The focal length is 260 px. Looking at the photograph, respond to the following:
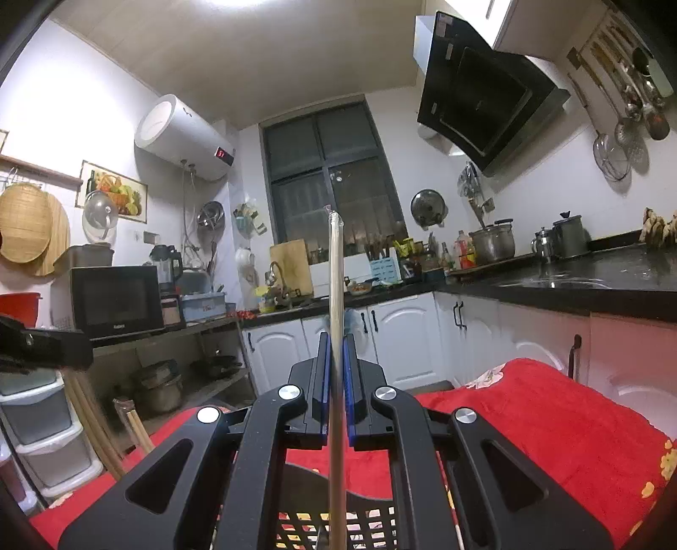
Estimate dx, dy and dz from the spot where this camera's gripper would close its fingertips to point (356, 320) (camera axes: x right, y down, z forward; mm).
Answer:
(119, 216, 1406)

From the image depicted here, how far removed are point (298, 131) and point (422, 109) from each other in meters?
1.539

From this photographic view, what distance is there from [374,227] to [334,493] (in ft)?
7.196

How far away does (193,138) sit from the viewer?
1398mm

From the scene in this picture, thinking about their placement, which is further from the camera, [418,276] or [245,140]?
[245,140]

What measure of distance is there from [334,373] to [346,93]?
9.146 feet

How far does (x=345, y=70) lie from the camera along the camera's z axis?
179.8 cm

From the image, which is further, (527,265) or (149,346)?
(149,346)

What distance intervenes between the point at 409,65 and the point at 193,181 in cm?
219.6

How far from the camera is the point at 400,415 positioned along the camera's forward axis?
7.0 cm

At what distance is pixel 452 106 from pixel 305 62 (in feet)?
4.579

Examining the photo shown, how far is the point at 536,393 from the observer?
291 mm

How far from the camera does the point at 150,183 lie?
54.29 inches

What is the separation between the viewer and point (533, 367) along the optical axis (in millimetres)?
352

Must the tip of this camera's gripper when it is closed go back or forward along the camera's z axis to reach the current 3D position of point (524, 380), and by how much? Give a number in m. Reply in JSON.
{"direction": "forward", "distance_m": 0.209}

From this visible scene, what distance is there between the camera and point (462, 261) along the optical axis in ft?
5.185

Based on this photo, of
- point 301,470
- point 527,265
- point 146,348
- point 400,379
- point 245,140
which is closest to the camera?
point 301,470

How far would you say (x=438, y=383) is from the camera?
1458 millimetres

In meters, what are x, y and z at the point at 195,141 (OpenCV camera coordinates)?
(-0.973, -0.943, 1.428)

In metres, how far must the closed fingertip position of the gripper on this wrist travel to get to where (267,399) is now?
0.059

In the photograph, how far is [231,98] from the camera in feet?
6.058

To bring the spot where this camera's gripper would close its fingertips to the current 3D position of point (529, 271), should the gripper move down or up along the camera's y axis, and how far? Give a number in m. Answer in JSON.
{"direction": "up", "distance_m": 0.055}

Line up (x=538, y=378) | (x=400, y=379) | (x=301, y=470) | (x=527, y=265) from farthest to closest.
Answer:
(x=400, y=379) → (x=527, y=265) → (x=538, y=378) → (x=301, y=470)

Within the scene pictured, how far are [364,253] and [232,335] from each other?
1.203 m

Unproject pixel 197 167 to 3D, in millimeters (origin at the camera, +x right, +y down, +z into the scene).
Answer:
(-1067, -850, 1670)

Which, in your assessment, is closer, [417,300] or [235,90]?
[417,300]

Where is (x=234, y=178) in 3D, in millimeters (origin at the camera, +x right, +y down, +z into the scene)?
(-929, -904, 2129)
